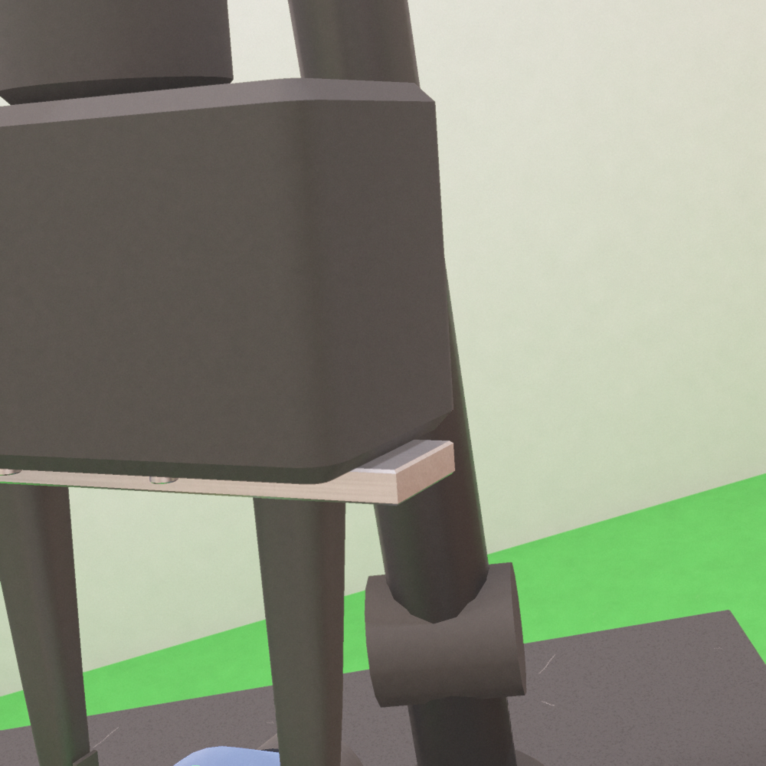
Q: Tell me the distance from the viewpoint to the spot at pixel (545, 696).
A: Around 95.4 centimeters.
Q: The spot at pixel (56, 541) and the spot at pixel (500, 663): which of them is farther from the lens?
A: The spot at pixel (500, 663).
Q: i need the depth for the spot at pixel (455, 639)
A: Around 73.8 centimeters.
Q: How far off is the spot at pixel (332, 597) from whoever took this picture?
A: Around 24.6 centimeters.
Q: For this image, determine the depth of the spot at pixel (720, 10).
A: Around 282.5 centimeters.
